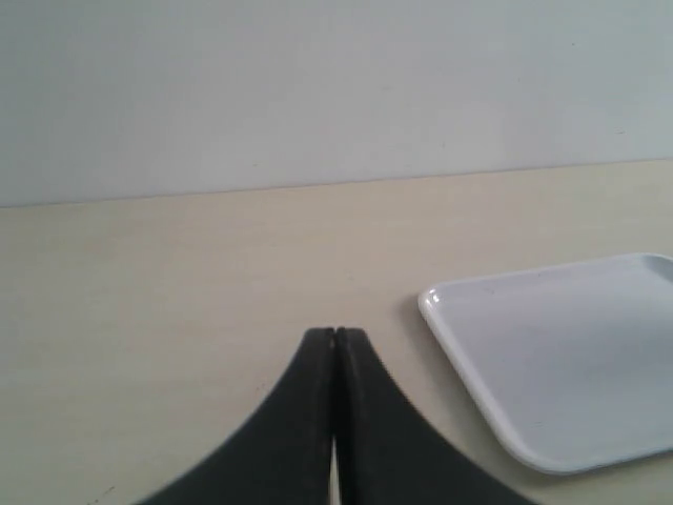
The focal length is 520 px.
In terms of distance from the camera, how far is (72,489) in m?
0.31

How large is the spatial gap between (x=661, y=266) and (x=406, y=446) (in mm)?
517

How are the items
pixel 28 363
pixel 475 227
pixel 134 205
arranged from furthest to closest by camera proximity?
pixel 134 205
pixel 475 227
pixel 28 363

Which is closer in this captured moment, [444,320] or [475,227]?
[444,320]

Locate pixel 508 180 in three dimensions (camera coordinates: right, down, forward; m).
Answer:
(0.230, -0.064, 0.686)

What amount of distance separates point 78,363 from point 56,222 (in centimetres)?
27.0

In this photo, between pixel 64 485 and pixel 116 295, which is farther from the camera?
pixel 116 295

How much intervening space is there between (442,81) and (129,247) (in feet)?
1.37

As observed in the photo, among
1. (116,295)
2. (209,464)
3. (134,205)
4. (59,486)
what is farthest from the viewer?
(134,205)

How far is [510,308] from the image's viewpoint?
0.45 meters

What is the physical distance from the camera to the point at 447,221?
592 millimetres

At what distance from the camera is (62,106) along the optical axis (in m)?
0.60

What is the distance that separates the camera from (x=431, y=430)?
0.255 feet

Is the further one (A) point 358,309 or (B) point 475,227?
(B) point 475,227

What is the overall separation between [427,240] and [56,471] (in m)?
0.38

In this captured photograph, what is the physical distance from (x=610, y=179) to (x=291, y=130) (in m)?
0.42

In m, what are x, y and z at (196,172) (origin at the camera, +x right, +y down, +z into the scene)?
(-0.177, -0.073, 0.664)

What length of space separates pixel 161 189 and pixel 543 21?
51.3cm

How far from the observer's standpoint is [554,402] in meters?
0.36

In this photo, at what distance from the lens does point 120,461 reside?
330 millimetres

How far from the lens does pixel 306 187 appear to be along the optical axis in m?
0.68

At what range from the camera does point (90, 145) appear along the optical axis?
630 mm

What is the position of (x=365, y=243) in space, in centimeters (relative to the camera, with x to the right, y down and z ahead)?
(3.3, 1.5, 55.3)
